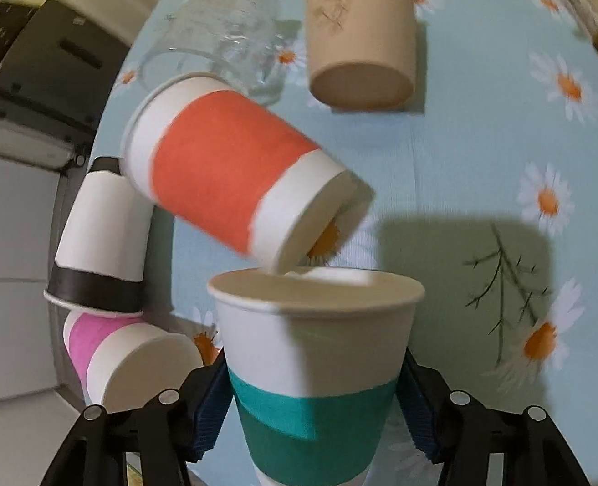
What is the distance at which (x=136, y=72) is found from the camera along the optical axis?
0.755ft

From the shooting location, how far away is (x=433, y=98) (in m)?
0.132

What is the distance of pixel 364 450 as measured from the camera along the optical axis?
77mm

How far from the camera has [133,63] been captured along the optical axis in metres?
0.238

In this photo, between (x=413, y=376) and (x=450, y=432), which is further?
(x=413, y=376)

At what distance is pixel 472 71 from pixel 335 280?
0.154 metres

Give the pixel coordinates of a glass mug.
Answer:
[220,36]

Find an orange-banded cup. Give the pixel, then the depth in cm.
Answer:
(233, 175), 9.7 cm

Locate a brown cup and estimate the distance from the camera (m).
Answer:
[360, 41], 0.094 m

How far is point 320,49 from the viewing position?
10.4 centimetres

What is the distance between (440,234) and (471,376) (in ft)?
0.239

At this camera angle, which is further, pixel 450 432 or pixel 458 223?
pixel 458 223

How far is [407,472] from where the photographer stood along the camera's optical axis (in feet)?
0.356

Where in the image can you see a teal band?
(314, 440)

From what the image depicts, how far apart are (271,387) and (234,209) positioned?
0.201ft

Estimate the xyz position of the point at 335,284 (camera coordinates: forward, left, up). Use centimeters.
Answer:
(11.7, -1.5, -1.7)

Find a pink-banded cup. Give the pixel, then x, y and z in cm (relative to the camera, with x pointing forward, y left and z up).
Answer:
(124, 355), at (10.4, 8.2, -4.9)

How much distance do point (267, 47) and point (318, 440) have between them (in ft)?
0.766

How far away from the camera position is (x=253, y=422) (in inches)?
3.00

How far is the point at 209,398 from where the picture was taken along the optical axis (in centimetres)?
7.3

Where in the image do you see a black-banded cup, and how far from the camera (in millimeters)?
(99, 240), 129 millimeters

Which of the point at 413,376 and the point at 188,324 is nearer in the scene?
the point at 413,376

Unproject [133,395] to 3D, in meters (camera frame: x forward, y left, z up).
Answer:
(0.105, 0.083, -0.071)
